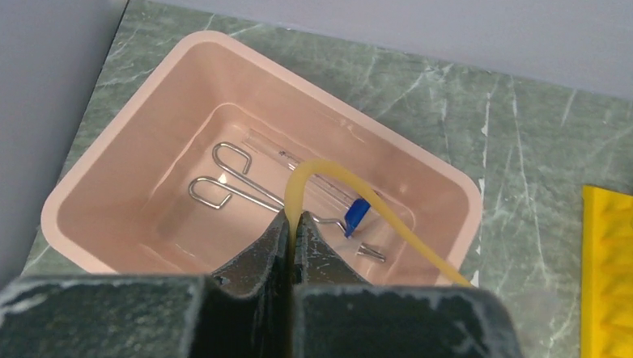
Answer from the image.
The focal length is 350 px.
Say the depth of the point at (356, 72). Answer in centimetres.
around 46.4 centimetres
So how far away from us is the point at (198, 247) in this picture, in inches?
around 15.4 inches
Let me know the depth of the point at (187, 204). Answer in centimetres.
around 40.0 centimetres
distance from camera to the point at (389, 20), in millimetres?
around 433 millimetres
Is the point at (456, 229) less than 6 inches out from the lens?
no
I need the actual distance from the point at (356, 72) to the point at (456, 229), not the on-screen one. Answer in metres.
around 0.265 metres
